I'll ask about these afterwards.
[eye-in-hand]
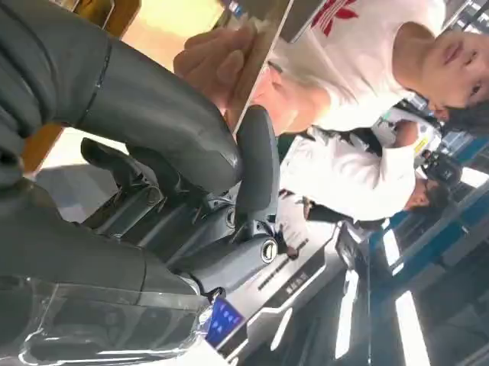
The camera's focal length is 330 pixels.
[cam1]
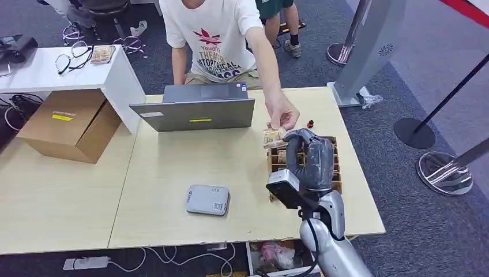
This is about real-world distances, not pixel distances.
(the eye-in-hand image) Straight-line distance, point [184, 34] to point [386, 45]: 0.454 m.
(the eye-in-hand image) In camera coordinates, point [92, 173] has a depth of 1.505 m.
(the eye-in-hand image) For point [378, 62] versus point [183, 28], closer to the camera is point [183, 28].
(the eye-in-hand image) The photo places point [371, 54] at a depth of 0.748 m.
